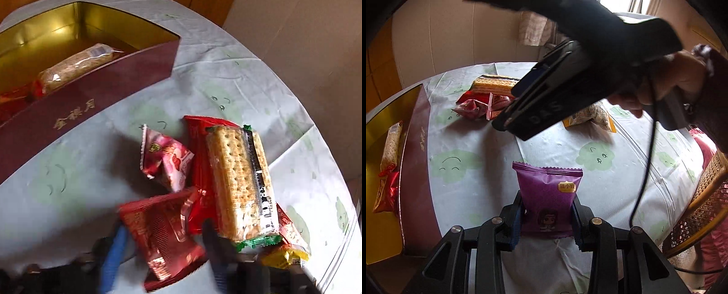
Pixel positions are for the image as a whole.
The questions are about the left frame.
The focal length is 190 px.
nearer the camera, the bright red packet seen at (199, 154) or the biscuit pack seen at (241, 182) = The biscuit pack
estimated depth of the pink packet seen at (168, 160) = 131 mm
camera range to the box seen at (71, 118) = 139 mm
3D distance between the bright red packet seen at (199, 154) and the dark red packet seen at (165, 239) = 78 mm
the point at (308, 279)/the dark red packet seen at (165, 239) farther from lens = The dark red packet seen at (165, 239)
